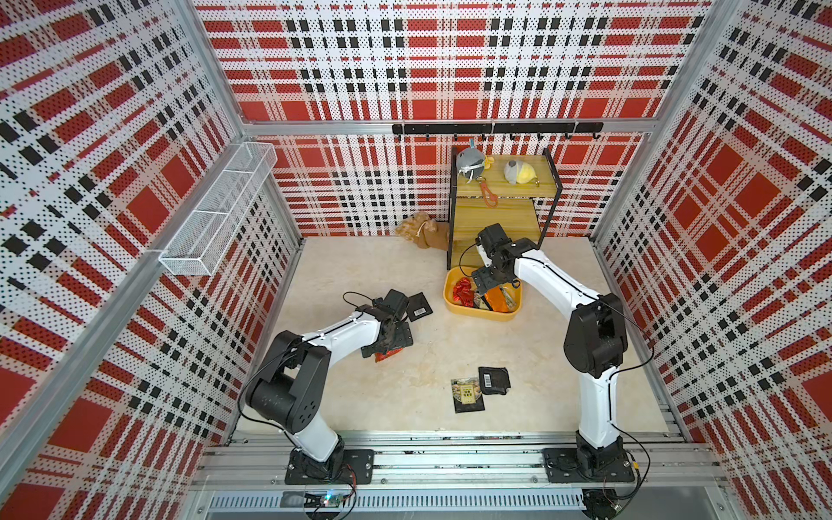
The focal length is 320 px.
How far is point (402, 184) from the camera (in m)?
1.114
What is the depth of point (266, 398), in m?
0.466
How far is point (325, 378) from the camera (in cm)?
49.1
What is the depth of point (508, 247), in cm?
70.0
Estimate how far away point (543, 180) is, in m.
0.910
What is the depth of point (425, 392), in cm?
86.9
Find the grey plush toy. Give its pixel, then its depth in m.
(470, 161), 0.870 m
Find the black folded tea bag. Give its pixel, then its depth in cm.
(493, 380), 88.2 cm
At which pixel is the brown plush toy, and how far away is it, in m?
(419, 228), 1.153 m
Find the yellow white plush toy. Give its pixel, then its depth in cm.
(516, 172), 86.6 cm
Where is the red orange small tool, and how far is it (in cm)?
(491, 199), 86.2 cm
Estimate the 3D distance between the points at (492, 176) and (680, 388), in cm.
78.0
